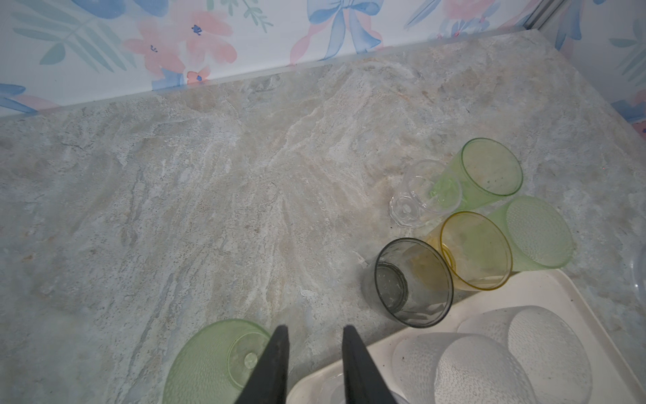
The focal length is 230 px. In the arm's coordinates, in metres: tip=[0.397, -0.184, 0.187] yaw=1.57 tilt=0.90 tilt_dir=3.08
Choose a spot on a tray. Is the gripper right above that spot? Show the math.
Tray: pixel (546, 289)
Where the gripper would land: (304, 326)
Offset right in the picture: about 0.314 m
Offset up in the picture: about 0.035 m
Picture right, in the arm's axes = (cos(yaw), sin(yaw)) = (cos(1.57), sin(1.57)) = (0.001, 1.000)
Picture up, in the arm's axes = (-sin(yaw), cos(yaw)) = (-1.000, 0.001)
Move = offset right * picture right + offset up * picture up = 0.314 * (0.001, 1.000) + 0.035 * (-1.000, 0.001) = (-0.035, 0.314) m
Target = tip + move = (0.397, -0.184) + (-0.035, 0.314) = (0.362, 0.130) m
Length of the move = sqrt((-0.035)^2 + 0.314^2) = 0.316 m
Lined up (within 0.02 m)? 0.316 >= 0.02, so no
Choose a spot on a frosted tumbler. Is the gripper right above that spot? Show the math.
Frosted tumbler: pixel (546, 347)
Where the gripper would land: (304, 326)
Offset right in the picture: about 0.205 m
Offset up in the picture: about -0.016 m
Picture right, in the arm's axes = (cos(yaw), sin(yaw)) = (cos(1.57), sin(1.57)) = (0.001, 1.000)
Picture up, in the arm's axes = (-sin(yaw), cos(yaw)) = (-1.000, 0.001)
Move = offset right * picture right + offset up * picture up = 0.205 * (0.001, 1.000) + (-0.016) * (-1.000, 0.001) = (0.016, 0.205) m
Target = tip + move = (0.397, -0.184) + (0.016, 0.205) = (0.413, 0.021) m
Length of the move = sqrt(0.016^2 + 0.205^2) = 0.206 m
Lined up (within 0.02 m)? 0.206 >= 0.02, so no
